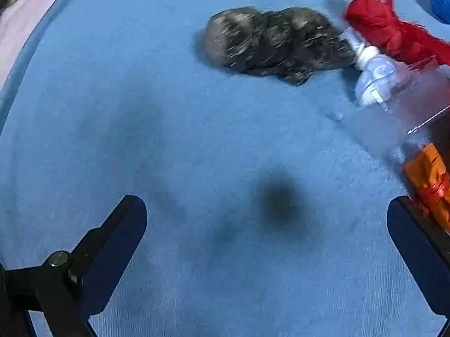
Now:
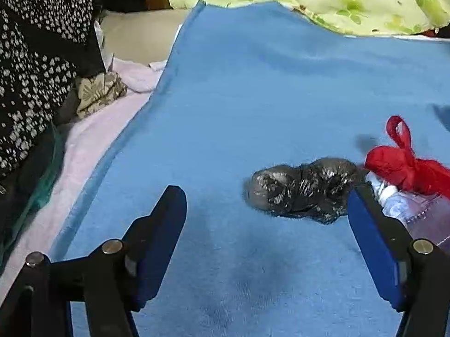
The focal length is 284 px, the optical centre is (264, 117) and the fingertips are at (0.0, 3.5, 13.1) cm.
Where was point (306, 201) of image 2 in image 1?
[275, 53]
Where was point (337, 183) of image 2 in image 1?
[311, 33]
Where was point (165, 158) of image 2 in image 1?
[104, 15]
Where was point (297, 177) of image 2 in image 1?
[265, 23]
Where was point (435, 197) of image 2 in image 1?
[424, 65]
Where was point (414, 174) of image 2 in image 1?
[401, 35]
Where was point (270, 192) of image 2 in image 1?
[231, 38]
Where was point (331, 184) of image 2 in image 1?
[304, 35]
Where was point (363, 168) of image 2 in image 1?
[340, 22]
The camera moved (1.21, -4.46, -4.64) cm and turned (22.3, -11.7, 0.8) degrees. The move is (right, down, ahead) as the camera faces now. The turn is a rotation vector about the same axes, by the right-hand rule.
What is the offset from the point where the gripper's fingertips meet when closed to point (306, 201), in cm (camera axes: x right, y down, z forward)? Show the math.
In image 1: (275, 53)
Lens distortion: too large to triangulate
Depth ~ 25.4 cm
Right of the camera ~ 3.9 cm
Down from the camera ~ 7.8 cm
Offset = (right, down, depth) - fingertips = (3.9, 7.8, 25.4) - (0.0, 3.5, 13.1) = (3.9, 4.3, 12.3) cm
Would closing now pinch that exact spot? no
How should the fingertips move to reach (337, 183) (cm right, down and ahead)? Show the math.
In image 1: (311, 33)
Lens distortion: too large to triangulate
Depth ~ 26.0 cm
Right of the camera ~ 6.9 cm
Down from the camera ~ 6.3 cm
Offset = (right, down, depth) - fingertips = (6.9, 6.3, 26.0) - (0.0, 3.5, 13.1) = (6.9, 2.8, 12.9) cm
Would closing now pinch that exact spot? no
